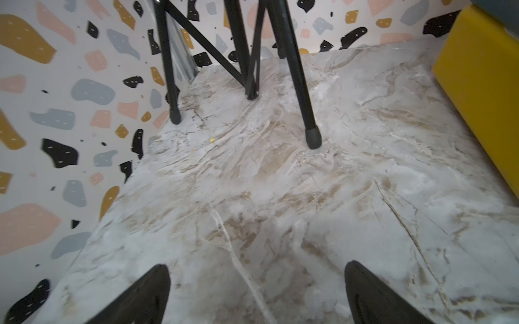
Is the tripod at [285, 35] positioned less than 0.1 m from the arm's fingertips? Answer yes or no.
No
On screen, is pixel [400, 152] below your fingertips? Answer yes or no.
No
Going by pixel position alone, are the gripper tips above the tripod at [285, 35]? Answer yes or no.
No
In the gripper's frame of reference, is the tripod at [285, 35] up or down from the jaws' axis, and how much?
0.117 m up
